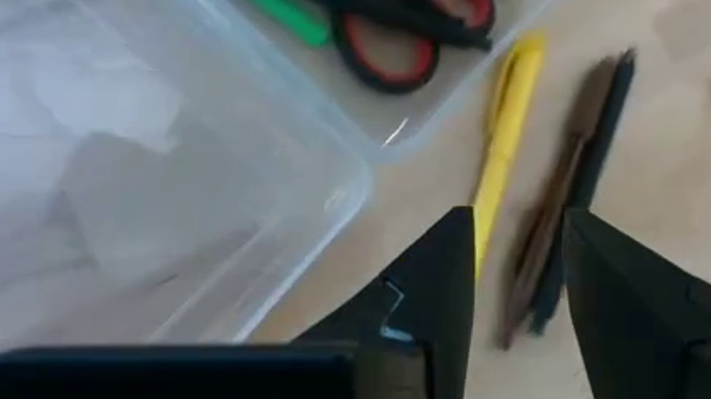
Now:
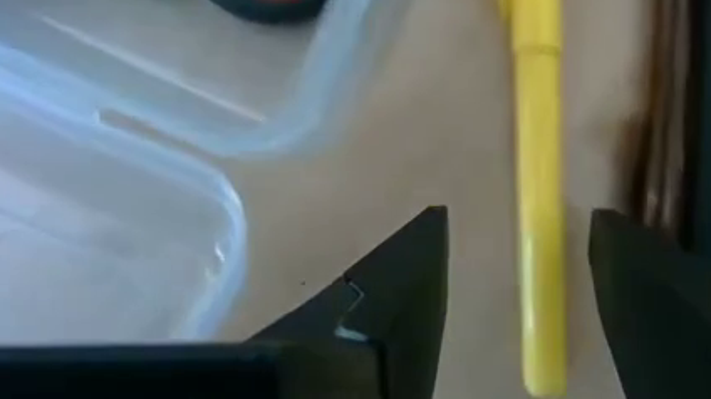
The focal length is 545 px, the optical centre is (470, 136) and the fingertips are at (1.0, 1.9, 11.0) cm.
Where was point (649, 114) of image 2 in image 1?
[543, 207]
